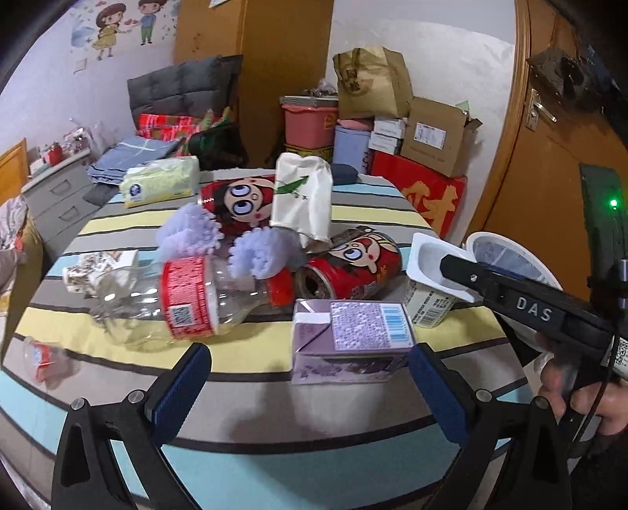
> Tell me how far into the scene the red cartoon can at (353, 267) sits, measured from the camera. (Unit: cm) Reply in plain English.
Measured from the camera, the red cartoon can at (353, 267) is 17.5 cm away.
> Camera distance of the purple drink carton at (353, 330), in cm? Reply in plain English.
Looking through the camera, the purple drink carton at (353, 330) is about 12.8 cm away.
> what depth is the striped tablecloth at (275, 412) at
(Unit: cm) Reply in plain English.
In this image, the depth of the striped tablecloth at (275, 412) is roughly 13.5 cm.
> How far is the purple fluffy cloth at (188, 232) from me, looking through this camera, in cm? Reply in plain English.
The purple fluffy cloth at (188, 232) sits 15.3 cm from the camera.
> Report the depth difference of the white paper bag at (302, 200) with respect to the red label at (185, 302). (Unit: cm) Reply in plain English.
Relative to the red label at (185, 302), the white paper bag at (302, 200) is further back by 4.8 cm.
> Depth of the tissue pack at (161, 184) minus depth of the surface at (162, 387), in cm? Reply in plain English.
Measured from the camera, the tissue pack at (161, 184) sits behind the surface at (162, 387) by 24.2 cm.
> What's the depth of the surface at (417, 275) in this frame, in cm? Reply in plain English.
The depth of the surface at (417, 275) is 16.1 cm.
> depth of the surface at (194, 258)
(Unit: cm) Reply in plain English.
Seen from the camera, the surface at (194, 258) lies at a depth of 15.0 cm.
